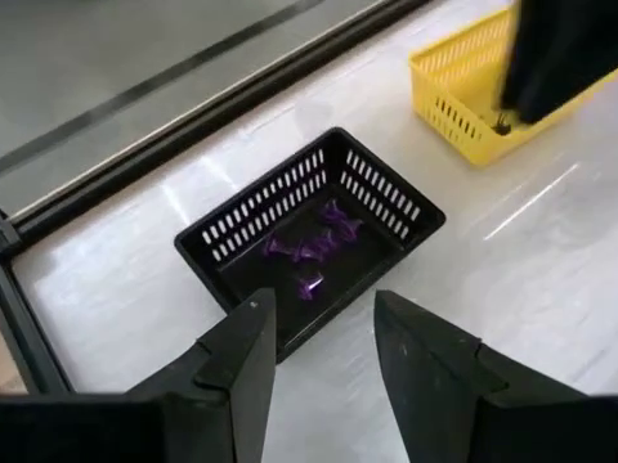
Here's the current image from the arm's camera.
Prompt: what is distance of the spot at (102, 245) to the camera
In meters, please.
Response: Depth: 0.342 m.

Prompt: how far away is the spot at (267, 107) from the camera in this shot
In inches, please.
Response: It's roughly 16.3 in from the lens.

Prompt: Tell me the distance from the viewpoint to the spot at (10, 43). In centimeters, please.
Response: The camera is 183.5 cm from the spot at (10, 43).

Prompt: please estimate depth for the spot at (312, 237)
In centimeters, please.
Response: 33.8 cm.

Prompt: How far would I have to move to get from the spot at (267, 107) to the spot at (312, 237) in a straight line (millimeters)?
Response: Roughly 155 mm.

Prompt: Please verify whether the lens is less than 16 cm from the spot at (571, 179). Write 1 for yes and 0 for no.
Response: 0

